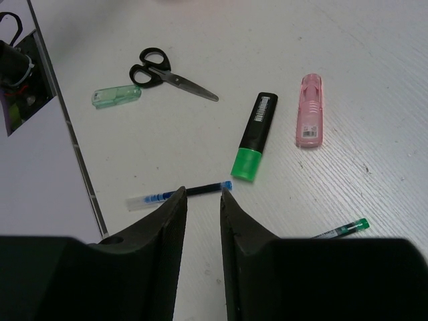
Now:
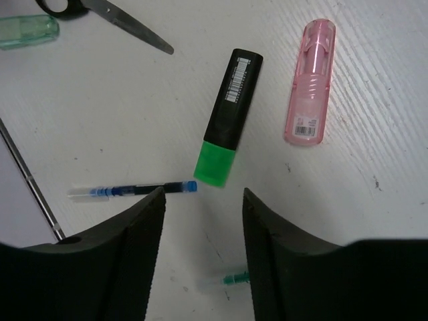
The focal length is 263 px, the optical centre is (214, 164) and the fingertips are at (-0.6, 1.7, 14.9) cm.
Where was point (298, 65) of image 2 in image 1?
[301, 98]
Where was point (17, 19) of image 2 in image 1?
[115, 88]
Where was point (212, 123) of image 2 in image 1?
[245, 135]
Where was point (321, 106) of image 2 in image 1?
[318, 118]
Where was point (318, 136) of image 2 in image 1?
[319, 137]
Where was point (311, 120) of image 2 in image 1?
[313, 126]
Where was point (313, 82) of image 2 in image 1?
[311, 104]
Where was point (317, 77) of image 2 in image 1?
[314, 102]
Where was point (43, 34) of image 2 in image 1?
[130, 96]
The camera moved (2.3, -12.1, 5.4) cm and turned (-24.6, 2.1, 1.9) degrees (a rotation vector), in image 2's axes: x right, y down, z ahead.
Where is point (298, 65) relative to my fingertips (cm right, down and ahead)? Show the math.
Same point in image 1: (301, 98)
Lens distortion: small
Without the rotation = (301, 98) rotated by (24.6, -2.1, -1.9) degrees = (305, -48)
Parallax in y = -48 - 65 = -113 px
Pixels from centre = -48 - 164 = -212 px
Depth = (focal length * move down - pixels from centre * move ahead) / parallax = (263 * (-12.1) - (-212) * 5.4) / (-113) = (-3182.3 - (-1144.8)) / (-113) = -2037.5 / (-113) = 18.0 cm
Right of the camera = (x - centre x) * depth / focal length = (298 - 214) * 18.0 / 263 = 5.7 cm
Down from the camera = (y - centre y) * depth / focal length = (65 - 164) * 18.0 / 263 = -6.8 cm
Offset = (right, down, depth) - fingertips = (5.7, -6.8, 18.0) - (-0.6, 1.7, 14.9) = (6.3, -8.5, 3.1) cm
Between the fingers? no
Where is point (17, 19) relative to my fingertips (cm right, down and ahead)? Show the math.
Same point in image 1: (115, 88)
Lens distortion: small
Without the rotation = (115, 88) rotated by (24.6, -2.1, -1.9) degrees = (70, -60)
Parallax in y = -60 - 19 = -79 px
Pixels from centre = -60 - 164 = -224 px
Depth = (focal length * move down - pixels from centre * move ahead) / parallax = (263 * (-12.1) - (-224) * 5.4) / (-79) = (-3182.3 - (-1209.6)) / (-79) = -1972.7 / (-79) = 25.0 cm
Right of the camera ≈ -19.0 cm
Down from the camera ≈ -14.0 cm
Offset = (right, down, depth) - fingertips = (-19.0, -14.0, 25.0) - (-0.6, 1.7, 14.9) = (-18.4, -15.7, 10.1) cm
Between the fingers? no
